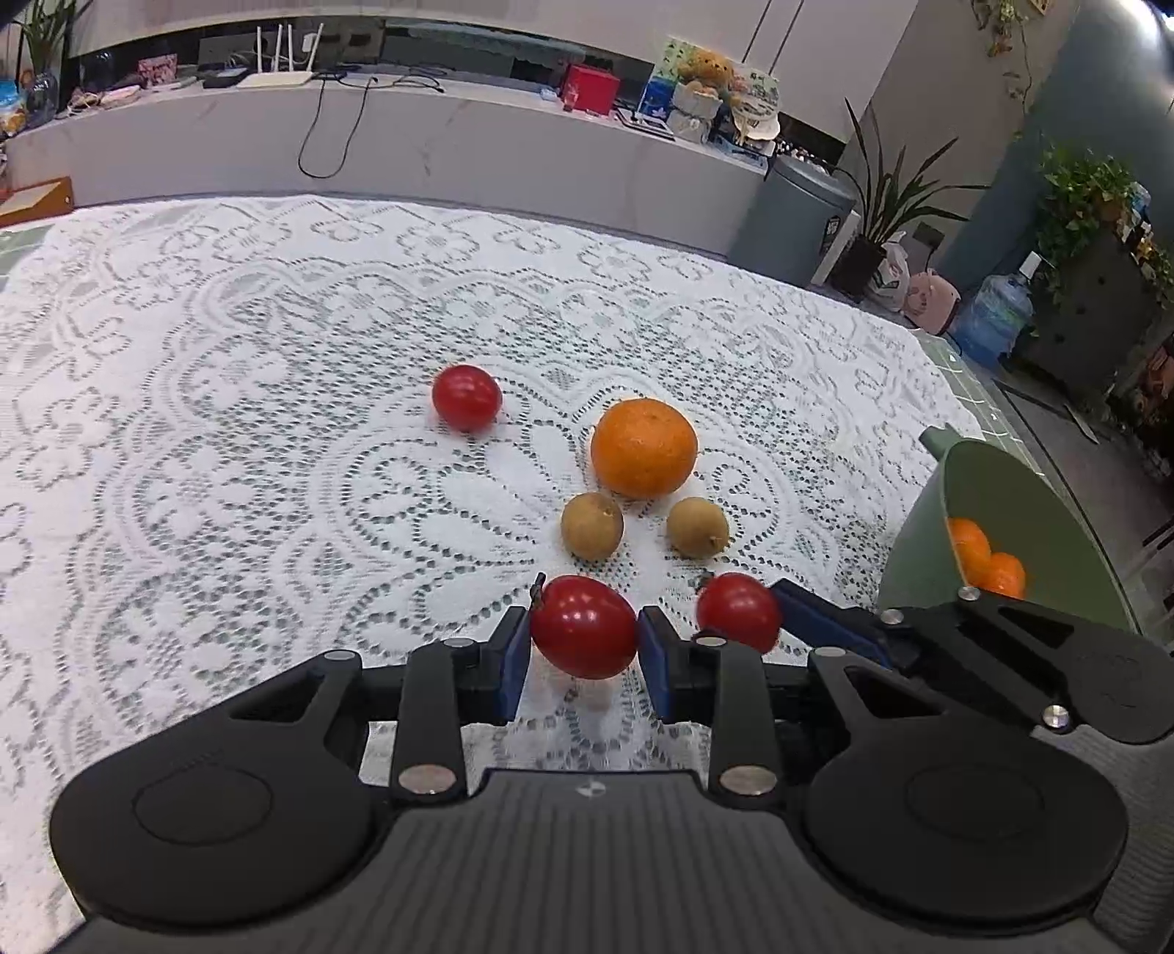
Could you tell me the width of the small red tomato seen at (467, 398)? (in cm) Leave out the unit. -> 3.2
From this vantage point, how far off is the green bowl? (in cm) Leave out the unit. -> 25.4
